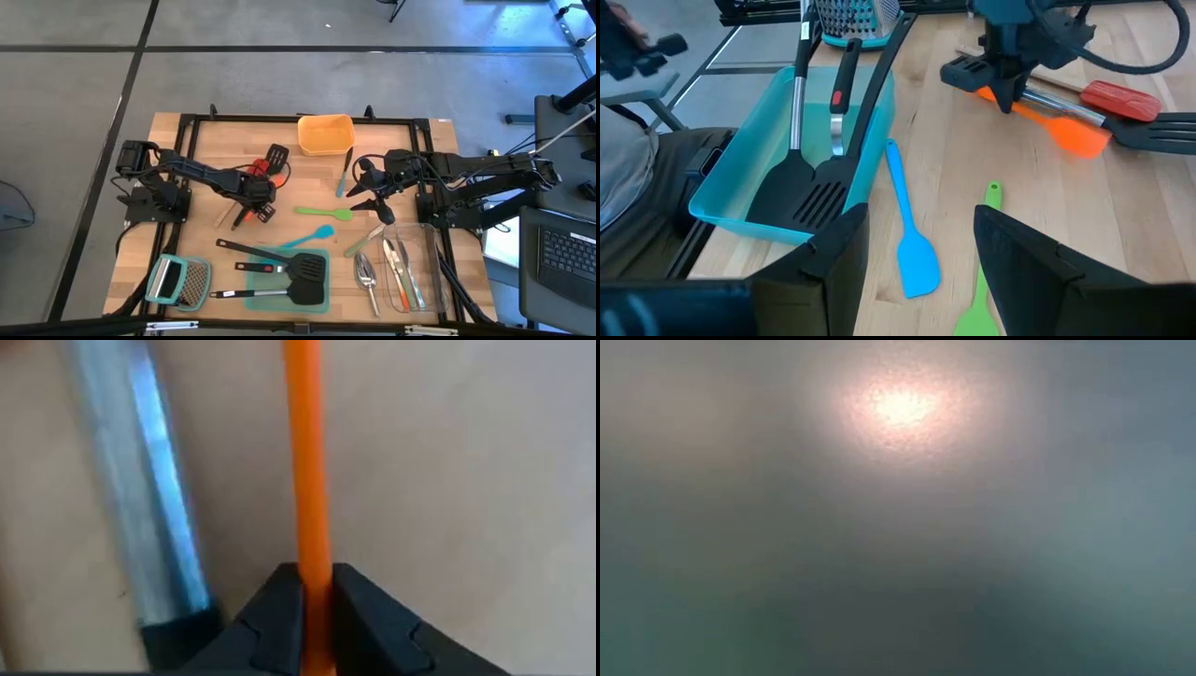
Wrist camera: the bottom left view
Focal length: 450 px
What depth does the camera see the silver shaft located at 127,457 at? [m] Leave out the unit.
0.084
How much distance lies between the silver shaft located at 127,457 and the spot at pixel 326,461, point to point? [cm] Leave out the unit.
4.5
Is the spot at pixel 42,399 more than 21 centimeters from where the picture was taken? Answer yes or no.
no
